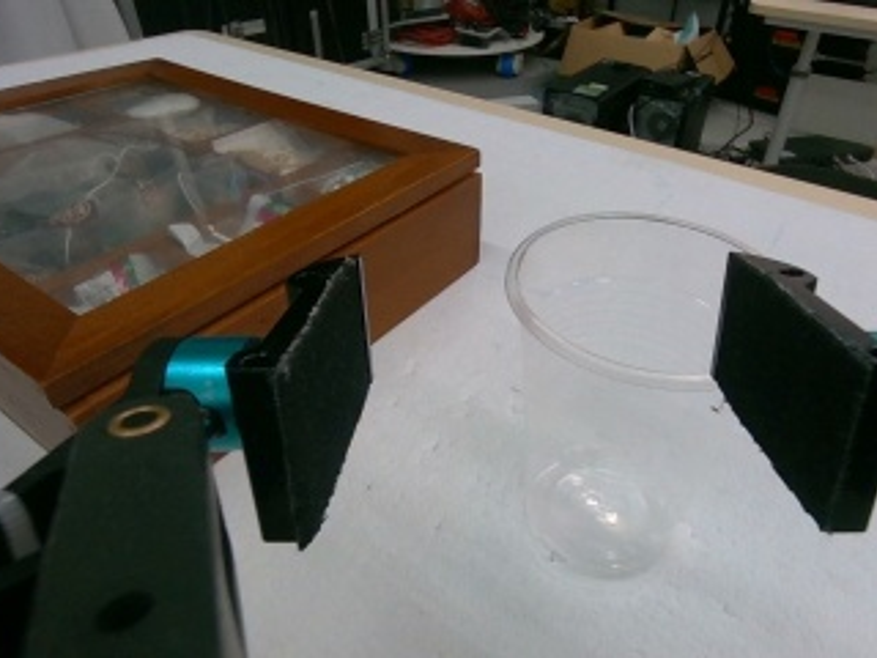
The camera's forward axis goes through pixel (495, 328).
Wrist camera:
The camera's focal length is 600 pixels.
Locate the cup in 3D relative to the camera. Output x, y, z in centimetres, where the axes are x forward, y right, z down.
(17.9, 3.6, -1.6)
